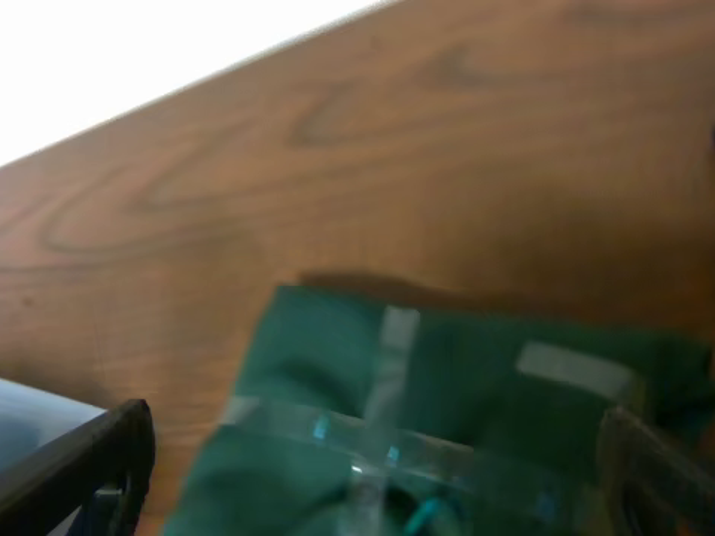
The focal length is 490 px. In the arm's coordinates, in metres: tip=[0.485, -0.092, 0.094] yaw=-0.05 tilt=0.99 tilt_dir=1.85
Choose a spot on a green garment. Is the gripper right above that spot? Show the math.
Green garment: at (267, 481)
Spot straight below the gripper: (455, 467)
Offset right in the image ≈ -0.067 m
Offset up in the image ≈ -0.003 m
Image right, in the arm's axes = (cos(yaw), sin(yaw)) = (cos(-0.05), sin(-0.05)) = (0.999, -0.050)
Image up, in the arm's axes = (-sin(yaw), cos(yaw)) = (0.050, 0.999)
Move = offset right × image right + offset up × image up = -0.067 × (0.999, -0.050) + (-0.003) × (0.050, 0.999) = (-0.067, 0.000) m
Goal = tip + move = (0.485, -0.092) + (-0.067, 0.000) = (0.418, -0.092) m
Length of the move = √((-0.067)² + 0.000²) = 0.067 m
Lined up (within 0.02 m)? 0.067 ≥ 0.02, so no
